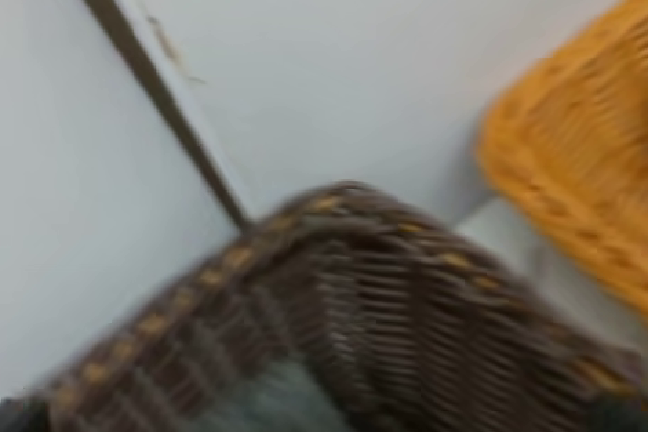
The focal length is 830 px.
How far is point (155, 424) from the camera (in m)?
0.290
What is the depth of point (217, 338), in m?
0.286
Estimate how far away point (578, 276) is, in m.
0.324
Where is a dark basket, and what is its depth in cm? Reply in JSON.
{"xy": [468, 388], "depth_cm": 27.9}
